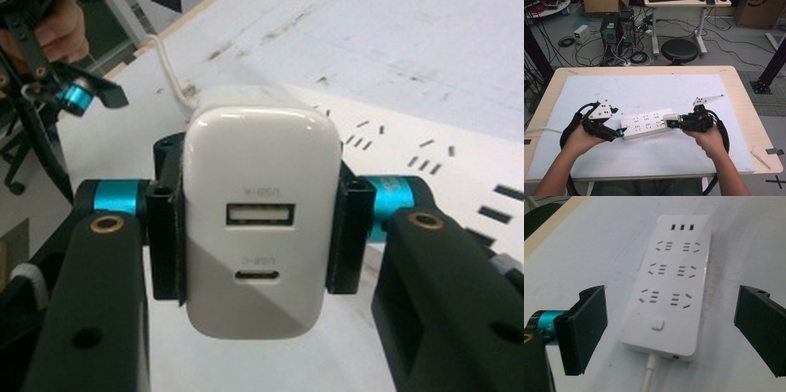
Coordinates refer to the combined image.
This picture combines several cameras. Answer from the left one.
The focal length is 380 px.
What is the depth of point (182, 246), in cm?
9.1
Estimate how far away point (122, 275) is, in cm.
6.2
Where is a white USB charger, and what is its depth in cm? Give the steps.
Position in the image: (255, 227)
Endpoints: (186, 222), (331, 222)
Size in the image = 331 - 186 = 145 px
Physical size ~ 3.4 cm
Distance = focal length * physical size / size in the image = 380 * 3.4 / 145 = 8.9 cm
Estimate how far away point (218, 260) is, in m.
0.09
